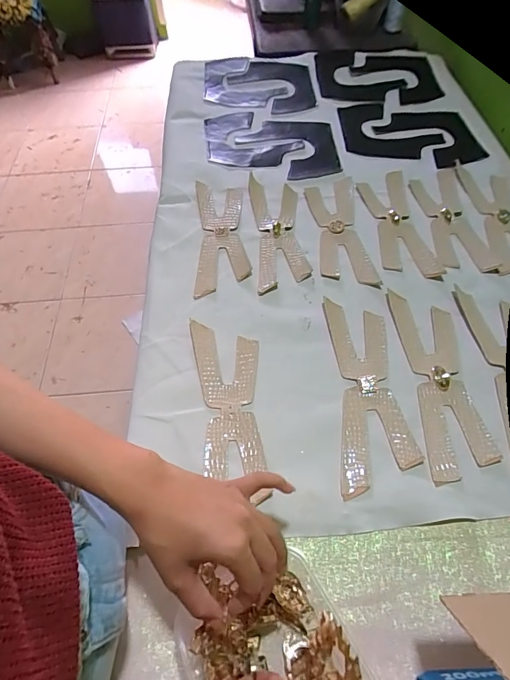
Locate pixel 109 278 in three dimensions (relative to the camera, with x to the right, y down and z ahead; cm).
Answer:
(-56.1, -23.5, 149.2)

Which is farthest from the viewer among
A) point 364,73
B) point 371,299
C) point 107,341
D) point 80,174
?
point 80,174

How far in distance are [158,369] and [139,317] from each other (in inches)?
37.49

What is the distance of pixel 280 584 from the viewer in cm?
33.7

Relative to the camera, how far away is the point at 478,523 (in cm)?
37.0

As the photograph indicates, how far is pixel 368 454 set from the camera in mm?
410

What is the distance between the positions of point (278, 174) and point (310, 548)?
56.4 centimetres

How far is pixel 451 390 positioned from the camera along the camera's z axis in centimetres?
44.3

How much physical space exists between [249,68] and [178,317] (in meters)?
0.61

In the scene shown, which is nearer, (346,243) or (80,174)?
(346,243)

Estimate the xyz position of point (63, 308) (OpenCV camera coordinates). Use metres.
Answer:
(-0.709, -0.118, 1.434)

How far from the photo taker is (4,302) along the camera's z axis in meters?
1.46

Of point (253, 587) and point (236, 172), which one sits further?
point (236, 172)

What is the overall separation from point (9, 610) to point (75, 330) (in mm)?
1347

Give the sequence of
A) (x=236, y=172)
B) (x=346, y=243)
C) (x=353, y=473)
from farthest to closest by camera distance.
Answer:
(x=236, y=172)
(x=346, y=243)
(x=353, y=473)

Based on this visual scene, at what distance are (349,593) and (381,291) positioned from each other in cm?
35.1

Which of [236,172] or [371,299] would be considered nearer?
[371,299]

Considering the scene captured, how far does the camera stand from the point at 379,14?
0.88 metres

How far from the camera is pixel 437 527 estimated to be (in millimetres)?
370

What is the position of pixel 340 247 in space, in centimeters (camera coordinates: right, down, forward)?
(12.5, -13.6, 57.0)

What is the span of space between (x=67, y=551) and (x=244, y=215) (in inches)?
20.31

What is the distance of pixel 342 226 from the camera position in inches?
23.03

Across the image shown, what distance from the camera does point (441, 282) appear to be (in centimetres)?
52.3
